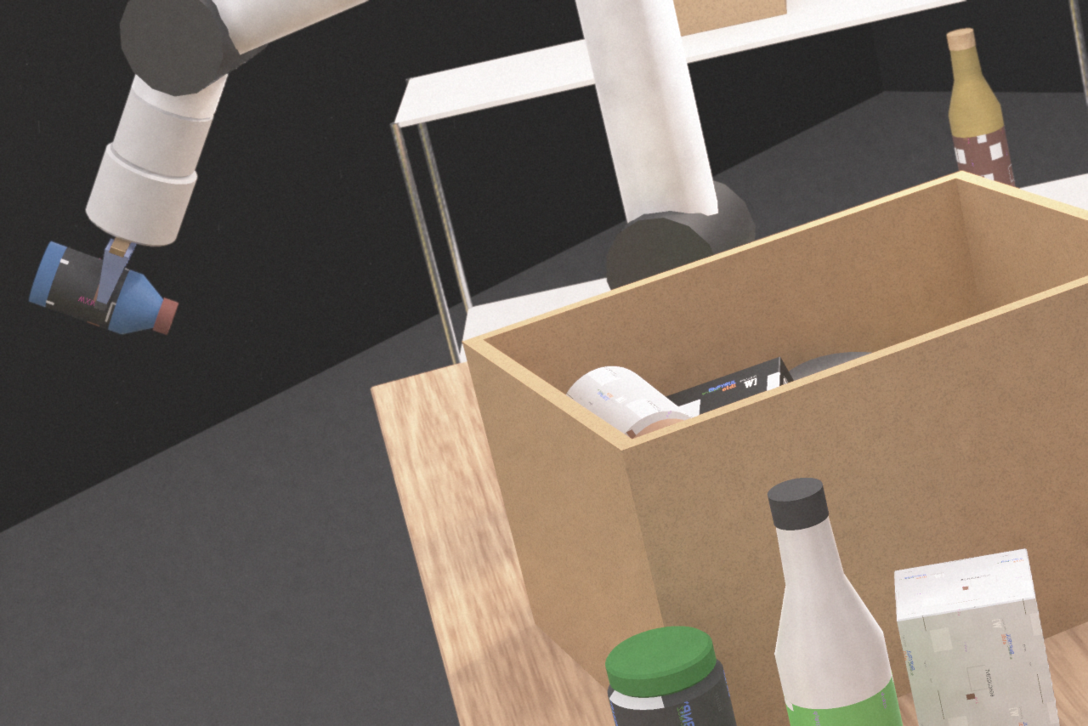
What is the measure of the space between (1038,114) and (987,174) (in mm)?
2776

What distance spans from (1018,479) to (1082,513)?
5.5cm

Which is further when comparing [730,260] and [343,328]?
[343,328]

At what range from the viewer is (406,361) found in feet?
16.59

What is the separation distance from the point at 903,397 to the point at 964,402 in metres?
0.04

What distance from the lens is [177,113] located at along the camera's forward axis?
2.18 m

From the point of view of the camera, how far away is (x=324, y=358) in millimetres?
5123

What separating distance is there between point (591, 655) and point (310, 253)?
3.40 meters

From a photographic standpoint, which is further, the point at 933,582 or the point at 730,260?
the point at 730,260

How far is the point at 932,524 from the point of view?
160.9 cm

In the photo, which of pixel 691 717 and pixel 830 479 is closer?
pixel 691 717

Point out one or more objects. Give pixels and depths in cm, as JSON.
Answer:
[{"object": "bottle", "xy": [825, 622], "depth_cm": 137.8}]

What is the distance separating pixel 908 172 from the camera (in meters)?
5.48

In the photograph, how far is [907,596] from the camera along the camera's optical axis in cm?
149.8

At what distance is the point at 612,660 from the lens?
149.9 cm

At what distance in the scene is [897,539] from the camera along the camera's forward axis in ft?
5.26

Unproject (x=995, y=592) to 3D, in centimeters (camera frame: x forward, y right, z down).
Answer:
(147.6, 25.8, 13.1)

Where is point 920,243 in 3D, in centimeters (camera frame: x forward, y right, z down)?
(189.1, 27.5, -8.7)
